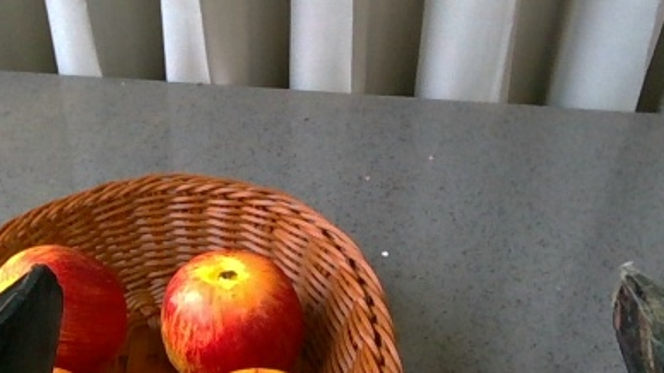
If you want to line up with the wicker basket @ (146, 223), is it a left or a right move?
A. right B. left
B.

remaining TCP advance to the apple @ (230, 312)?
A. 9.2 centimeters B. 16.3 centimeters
B.

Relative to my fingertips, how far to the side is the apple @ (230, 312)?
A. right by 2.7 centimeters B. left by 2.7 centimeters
B.

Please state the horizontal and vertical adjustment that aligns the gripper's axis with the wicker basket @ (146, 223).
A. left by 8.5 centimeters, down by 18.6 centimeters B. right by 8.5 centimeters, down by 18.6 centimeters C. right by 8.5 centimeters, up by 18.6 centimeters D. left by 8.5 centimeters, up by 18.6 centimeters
A.

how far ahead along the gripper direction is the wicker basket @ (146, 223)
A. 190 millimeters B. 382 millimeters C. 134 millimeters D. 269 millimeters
D.

